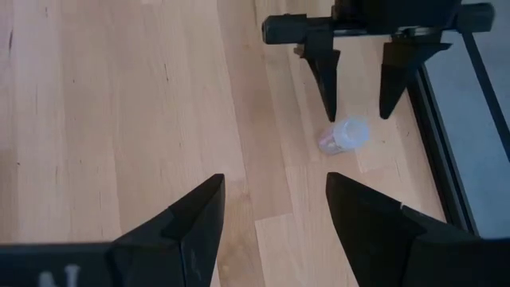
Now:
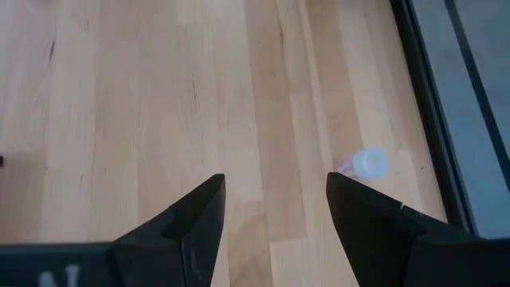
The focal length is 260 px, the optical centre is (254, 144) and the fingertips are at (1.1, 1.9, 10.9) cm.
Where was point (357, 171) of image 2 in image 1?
[340, 143]
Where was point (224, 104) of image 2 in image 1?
[199, 83]
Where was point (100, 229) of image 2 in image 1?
[81, 223]
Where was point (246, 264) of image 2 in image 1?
[233, 242]
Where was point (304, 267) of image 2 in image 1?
[291, 242]
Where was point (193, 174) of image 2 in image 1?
[172, 159]
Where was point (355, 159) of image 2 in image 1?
[338, 130]
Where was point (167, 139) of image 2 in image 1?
[143, 126]
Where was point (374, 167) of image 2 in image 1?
[357, 137]
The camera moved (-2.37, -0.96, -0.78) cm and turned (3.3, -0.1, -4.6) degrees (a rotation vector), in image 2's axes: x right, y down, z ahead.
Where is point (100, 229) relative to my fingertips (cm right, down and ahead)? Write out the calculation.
Same point in image 1: (81, 223)
Lens distortion: small
With the camera's turn undone = (81, 223) rotated by (-3.3, 0.1, 4.6) degrees = (72, 225)
Shift in x = 72 - 100 = -28 px
Pixels from centre = 72 - 254 = -182 px
Depth = (focal length * move right - pixels from centre * move ahead) / shift = (260 * (-2.37) - (-182) * (-0.78)) / (-28) = (-616.2 - 141.96) / (-28) = -758.16 / (-28) = 27.1 cm
Right of the camera ≈ -16.2 cm
Down from the camera ≈ 9.1 cm
Offset = (right, down, depth) - fingertips = (-16.2, 9.1, 27.1) - (1.1, 1.9, 10.9) = (-17.3, 7.2, 16.2) cm
Between the fingers? no
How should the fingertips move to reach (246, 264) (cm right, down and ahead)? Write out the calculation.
Same point in image 1: (233, 242)
Lens distortion: small
With the camera's turn undone = (233, 242) rotated by (-3.3, 0.1, 4.6) degrees = (224, 257)
Shift in x = 224 - 246 = -22 px
Pixels from centre = 224 - 254 = -30 px
Depth = (focal length * move right - pixels from centre * move ahead) / shift = (260 * (-2.37) - (-30) * (-0.78)) / (-22) = (-616.2 - 23.4) / (-22) = -639.6 / (-22) = 29.1 cm
Right of the camera = (x - centre x) * depth / focal length = (246 - 254) * 29.1 / 260 = -0.9 cm
Down from the camera = (y - centre y) * depth / focal length = (264 - 144) * 29.1 / 260 = 13.4 cm
Offset = (right, down, depth) - fingertips = (-0.9, 13.4, 29.1) - (1.1, 1.9, 10.9) = (-2.0, 11.5, 18.2) cm
Between the fingers? no
